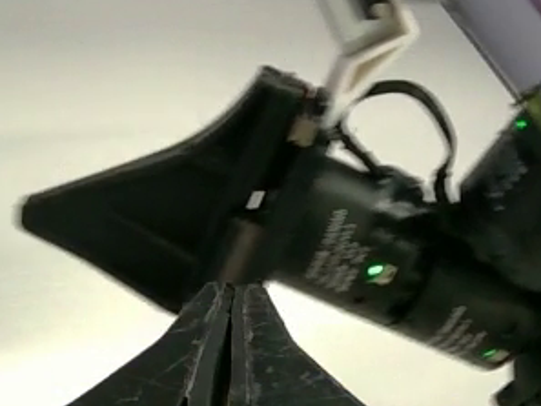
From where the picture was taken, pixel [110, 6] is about 0.708 m away.
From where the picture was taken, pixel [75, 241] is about 0.278 m away.
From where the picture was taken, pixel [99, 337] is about 0.484 m away.
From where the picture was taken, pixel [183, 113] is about 0.651 m away.
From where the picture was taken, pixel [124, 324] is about 0.497 m away.
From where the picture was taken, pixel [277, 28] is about 0.798 m away.
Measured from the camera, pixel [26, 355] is 0.456 m away.
